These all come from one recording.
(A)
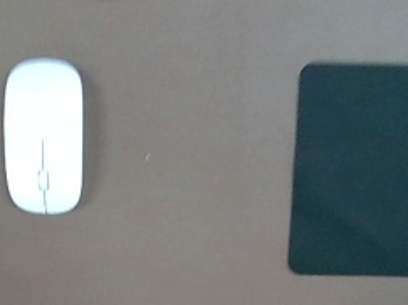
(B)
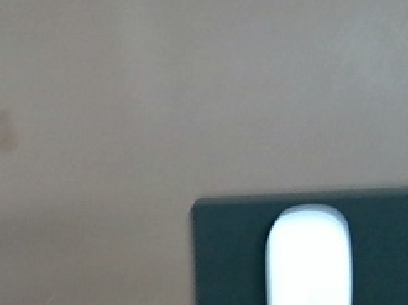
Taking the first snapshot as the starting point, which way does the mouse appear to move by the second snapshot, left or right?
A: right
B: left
A: right
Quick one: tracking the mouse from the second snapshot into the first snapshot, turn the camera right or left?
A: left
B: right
A: left
